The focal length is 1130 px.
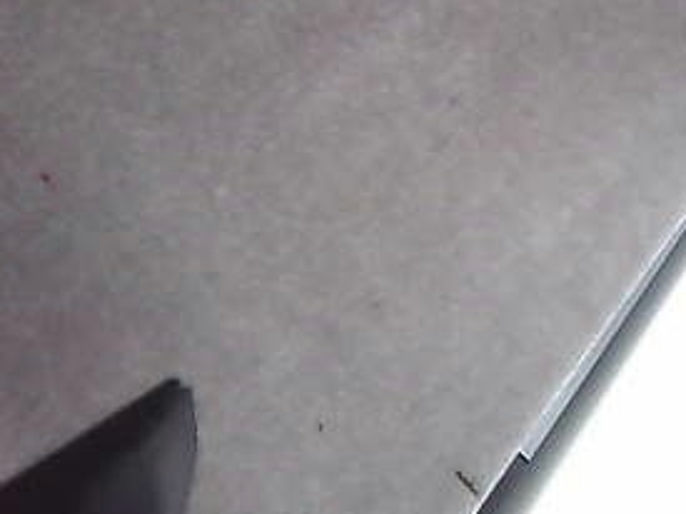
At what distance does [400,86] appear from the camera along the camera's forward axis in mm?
353

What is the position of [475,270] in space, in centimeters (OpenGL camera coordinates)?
(4.0, -0.5, -34.7)

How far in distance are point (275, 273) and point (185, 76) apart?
6.2 cm

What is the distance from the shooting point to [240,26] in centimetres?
33.9

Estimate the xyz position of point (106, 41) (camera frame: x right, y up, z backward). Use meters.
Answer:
(-0.065, 0.060, -0.323)

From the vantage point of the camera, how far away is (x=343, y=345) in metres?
0.326

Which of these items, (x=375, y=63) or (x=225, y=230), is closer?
(x=225, y=230)

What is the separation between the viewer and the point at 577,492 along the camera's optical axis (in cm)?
34.0

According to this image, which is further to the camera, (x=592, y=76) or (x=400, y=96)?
(x=592, y=76)

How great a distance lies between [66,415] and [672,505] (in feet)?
0.593

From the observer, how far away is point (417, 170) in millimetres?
348

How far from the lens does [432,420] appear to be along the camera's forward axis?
0.330m

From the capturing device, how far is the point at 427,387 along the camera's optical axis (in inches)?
13.05

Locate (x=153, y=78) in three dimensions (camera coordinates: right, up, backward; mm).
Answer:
(-53, 50, -325)

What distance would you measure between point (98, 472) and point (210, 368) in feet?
0.677

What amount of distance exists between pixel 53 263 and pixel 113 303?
0.058 feet

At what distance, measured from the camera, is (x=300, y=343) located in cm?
32.2

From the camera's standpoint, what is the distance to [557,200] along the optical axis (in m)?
0.363

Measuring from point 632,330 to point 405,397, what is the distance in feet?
0.278

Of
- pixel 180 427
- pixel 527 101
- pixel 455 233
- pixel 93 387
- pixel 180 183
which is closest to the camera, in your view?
pixel 180 427

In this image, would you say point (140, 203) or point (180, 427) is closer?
point (180, 427)

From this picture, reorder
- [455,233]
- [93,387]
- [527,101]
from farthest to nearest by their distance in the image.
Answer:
[527,101]
[455,233]
[93,387]

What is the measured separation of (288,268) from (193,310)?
0.029 metres
